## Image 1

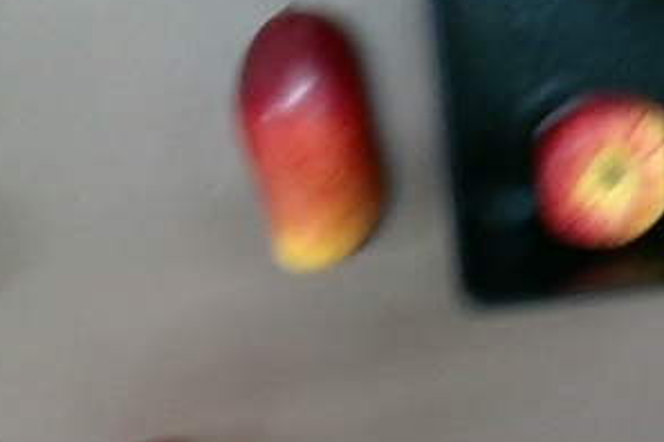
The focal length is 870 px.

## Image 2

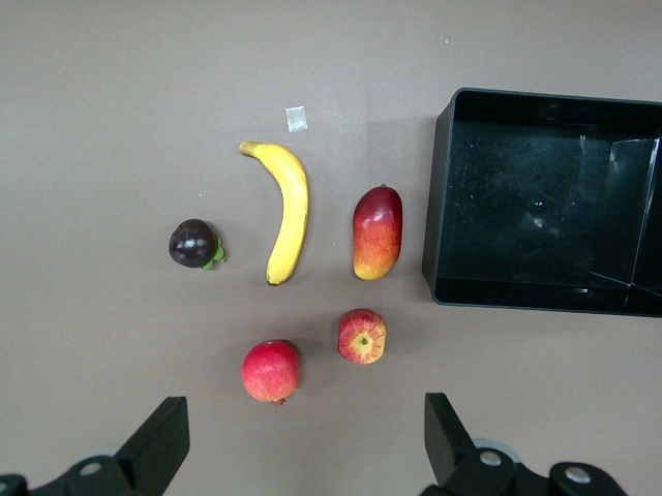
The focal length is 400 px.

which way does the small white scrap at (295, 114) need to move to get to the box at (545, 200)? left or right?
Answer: right
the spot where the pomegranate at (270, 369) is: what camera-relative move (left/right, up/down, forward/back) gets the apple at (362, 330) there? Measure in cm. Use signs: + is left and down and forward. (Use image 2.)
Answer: (11.7, 5.1, 0.2)
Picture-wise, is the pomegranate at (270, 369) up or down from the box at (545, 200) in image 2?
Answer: down
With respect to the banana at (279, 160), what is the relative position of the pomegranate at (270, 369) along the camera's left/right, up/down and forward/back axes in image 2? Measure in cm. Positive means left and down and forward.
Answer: (1.4, 26.4, 1.4)
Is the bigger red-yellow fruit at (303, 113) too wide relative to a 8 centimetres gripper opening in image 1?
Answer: No.
